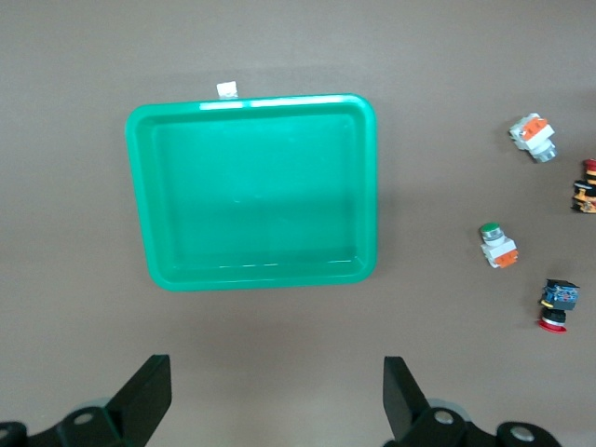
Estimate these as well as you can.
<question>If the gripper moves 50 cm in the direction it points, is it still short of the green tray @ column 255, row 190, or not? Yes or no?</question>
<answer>No.</answer>
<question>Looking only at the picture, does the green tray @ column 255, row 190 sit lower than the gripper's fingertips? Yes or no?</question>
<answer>No.</answer>
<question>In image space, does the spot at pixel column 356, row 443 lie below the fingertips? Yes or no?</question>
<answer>Yes.</answer>
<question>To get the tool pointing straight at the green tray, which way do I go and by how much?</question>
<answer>5.6 cm left; 8.4 cm up.</answer>
